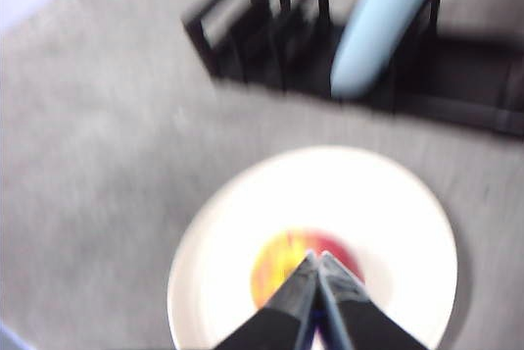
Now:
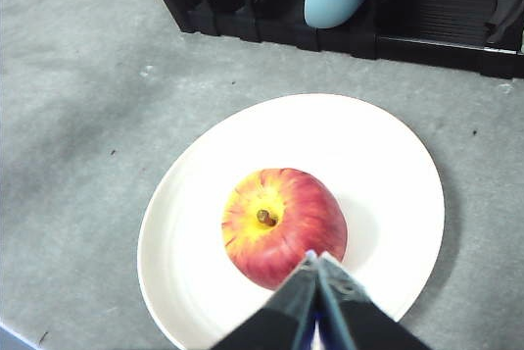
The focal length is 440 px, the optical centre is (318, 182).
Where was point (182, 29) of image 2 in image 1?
[213, 81]
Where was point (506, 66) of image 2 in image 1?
[517, 132]
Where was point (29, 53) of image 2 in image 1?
[67, 93]
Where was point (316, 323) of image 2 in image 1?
moved
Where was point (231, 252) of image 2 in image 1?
[261, 298]
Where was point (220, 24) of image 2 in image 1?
[250, 77]
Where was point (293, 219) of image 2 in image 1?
hidden
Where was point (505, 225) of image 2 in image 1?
[515, 283]
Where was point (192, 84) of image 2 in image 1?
[221, 132]
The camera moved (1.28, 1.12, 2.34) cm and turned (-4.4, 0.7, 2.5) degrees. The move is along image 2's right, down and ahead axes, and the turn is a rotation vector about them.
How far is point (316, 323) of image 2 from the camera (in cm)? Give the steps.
Same point in image 1: it moved, so can't triangulate
Depth ≈ 11.9 cm
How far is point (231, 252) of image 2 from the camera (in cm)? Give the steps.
Same point in image 1: (261, 298)
Lens distortion: small
Corrected for the turn = (261, 298) rotated by (4.4, -0.7, -2.5) degrees = (261, 265)
Parallax in x = 261 - 231 = 30 px
Pixels from centre = 261 - 318 = -57 px
Depth = (focal length × move right - pixels from centre × move ahead) / parallax = (440 × 1.28 - (-57) × 2.34) / 30 = (563.2 - (-133.38)) / 30 = 696.58 / 30 = 23.2 cm
